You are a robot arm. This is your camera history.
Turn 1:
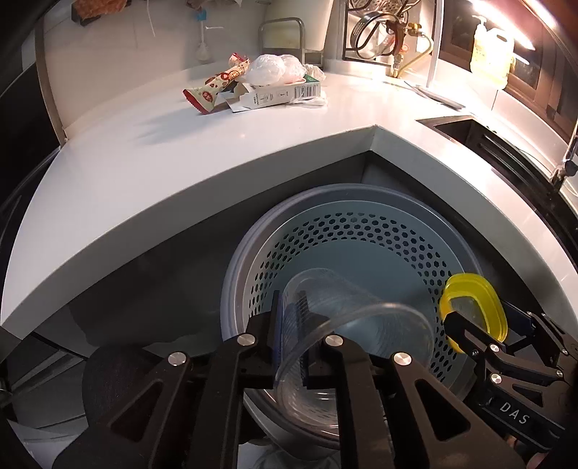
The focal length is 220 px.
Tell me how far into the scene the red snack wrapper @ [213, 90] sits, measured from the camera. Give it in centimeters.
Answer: 21.0 cm
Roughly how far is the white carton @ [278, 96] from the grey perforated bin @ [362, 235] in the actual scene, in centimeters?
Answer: 21.5 cm
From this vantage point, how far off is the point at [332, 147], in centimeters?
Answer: 20.4 cm
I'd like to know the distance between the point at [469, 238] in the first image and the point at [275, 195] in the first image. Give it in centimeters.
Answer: 22.5 cm
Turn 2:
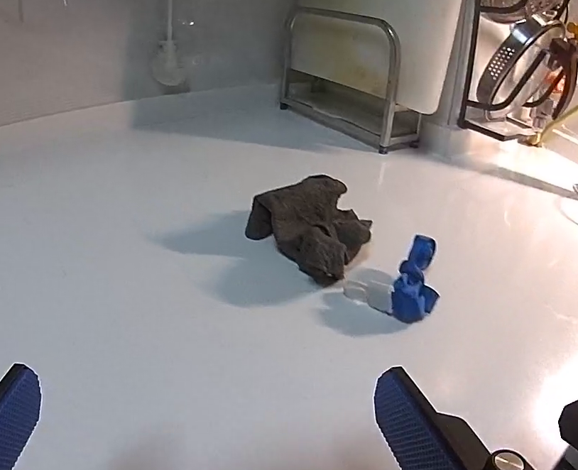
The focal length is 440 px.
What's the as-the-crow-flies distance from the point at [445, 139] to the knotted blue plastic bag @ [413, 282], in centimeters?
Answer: 34.1 cm
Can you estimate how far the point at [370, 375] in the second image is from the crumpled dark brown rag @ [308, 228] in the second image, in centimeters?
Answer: 11.5 cm
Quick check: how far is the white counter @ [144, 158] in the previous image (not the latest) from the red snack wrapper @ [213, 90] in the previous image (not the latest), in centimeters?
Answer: 11.9 cm
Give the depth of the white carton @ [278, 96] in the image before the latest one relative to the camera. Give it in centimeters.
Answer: 23.5 cm
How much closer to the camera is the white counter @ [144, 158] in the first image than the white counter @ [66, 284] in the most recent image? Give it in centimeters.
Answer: 9.6 cm
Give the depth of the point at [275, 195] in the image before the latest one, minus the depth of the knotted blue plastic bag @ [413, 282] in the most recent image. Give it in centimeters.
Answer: -7.8 cm
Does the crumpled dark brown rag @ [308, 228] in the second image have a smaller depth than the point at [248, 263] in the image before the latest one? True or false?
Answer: false
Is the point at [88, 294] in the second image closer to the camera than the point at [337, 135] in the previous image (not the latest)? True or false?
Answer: false
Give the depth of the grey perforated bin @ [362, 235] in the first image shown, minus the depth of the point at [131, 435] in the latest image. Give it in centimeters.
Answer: 11.0 cm
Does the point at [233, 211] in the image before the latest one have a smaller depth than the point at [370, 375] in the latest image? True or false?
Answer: true
